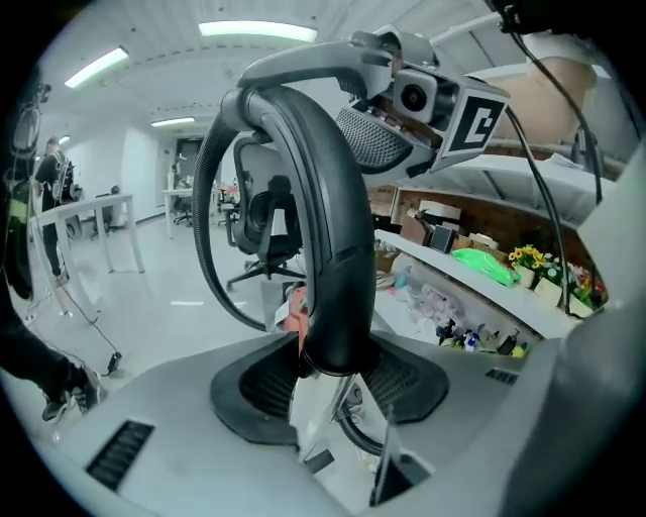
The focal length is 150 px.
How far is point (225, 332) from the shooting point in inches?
28.55

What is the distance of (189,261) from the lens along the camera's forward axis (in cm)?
132.7

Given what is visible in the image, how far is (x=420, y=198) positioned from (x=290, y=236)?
47.37 inches

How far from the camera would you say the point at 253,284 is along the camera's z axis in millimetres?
1199

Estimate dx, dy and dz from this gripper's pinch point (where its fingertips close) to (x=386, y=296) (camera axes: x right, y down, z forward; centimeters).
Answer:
(39.3, 21.4, 86.2)

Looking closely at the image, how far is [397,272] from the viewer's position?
1.15 metres

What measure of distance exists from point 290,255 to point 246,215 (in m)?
0.37

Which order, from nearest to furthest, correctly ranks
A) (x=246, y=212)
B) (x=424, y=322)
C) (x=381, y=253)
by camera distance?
(x=424, y=322) → (x=246, y=212) → (x=381, y=253)

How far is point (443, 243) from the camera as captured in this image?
586 mm

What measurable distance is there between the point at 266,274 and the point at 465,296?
4.726ft

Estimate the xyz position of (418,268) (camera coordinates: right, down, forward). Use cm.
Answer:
(73.9, 9.2, 112.0)

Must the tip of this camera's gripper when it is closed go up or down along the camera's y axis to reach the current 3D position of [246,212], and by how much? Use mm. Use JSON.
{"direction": "up", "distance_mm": 303}

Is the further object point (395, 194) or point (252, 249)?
point (395, 194)

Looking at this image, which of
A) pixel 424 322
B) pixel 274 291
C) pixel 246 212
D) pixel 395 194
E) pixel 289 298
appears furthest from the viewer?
pixel 395 194

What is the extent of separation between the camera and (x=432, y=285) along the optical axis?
0.98 metres

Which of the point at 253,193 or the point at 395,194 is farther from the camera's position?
the point at 395,194

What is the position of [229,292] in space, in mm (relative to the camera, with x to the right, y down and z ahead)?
(-742, 275, 1046)

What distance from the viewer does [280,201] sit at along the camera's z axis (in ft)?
2.71

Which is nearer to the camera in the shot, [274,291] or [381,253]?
[274,291]

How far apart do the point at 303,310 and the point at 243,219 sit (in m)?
0.67

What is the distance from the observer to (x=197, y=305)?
84.3 cm

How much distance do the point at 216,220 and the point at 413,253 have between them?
362.0cm

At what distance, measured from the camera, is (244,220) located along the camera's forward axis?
0.80m

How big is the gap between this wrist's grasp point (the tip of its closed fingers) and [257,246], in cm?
84.9

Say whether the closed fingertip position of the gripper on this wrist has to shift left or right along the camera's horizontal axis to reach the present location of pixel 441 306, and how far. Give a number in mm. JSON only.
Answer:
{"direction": "right", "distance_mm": 688}

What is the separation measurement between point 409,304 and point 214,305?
126.8 cm

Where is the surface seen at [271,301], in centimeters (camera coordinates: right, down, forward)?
(-22.3, 18.1, 58.3)
